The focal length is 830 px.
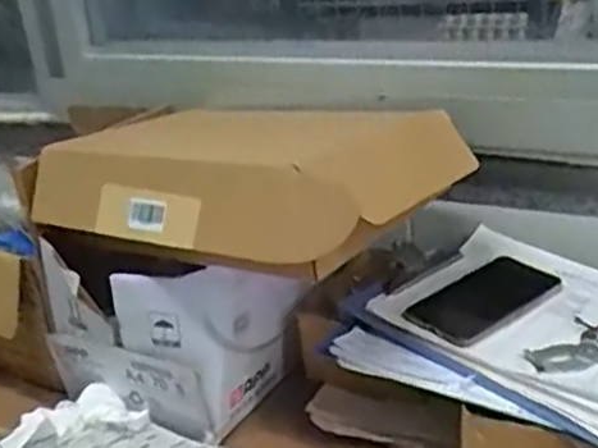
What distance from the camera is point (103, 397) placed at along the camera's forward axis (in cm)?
92.8

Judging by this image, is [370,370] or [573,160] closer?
[370,370]

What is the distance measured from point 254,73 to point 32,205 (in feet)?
1.001

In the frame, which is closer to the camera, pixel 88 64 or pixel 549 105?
pixel 549 105

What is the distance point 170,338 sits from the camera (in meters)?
0.878

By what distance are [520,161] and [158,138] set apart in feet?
1.316

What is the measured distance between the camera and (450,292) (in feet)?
2.865

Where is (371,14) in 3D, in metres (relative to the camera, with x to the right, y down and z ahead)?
(0.192, -0.554, 2.203)

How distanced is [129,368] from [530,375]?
426mm

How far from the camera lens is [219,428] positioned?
2.968 feet

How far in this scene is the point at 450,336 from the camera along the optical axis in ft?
2.665

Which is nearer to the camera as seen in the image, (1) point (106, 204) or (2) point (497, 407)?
(2) point (497, 407)

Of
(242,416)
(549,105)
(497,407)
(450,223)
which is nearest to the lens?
(497,407)

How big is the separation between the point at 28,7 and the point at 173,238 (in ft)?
2.259

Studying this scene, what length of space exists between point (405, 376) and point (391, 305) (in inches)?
3.92

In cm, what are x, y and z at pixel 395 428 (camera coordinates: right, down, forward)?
(9.4, 20.1, 82.1)

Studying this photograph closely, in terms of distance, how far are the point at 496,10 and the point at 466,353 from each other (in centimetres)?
131.6

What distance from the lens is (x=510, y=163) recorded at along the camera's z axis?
2.962 ft

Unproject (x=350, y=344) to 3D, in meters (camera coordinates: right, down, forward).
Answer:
(0.050, 0.119, 0.818)

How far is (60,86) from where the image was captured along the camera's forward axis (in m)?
1.274

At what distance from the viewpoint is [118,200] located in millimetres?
849

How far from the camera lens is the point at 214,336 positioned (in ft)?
2.862

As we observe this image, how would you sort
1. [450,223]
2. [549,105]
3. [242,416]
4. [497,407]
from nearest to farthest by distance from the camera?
[497,407] → [549,105] → [242,416] → [450,223]
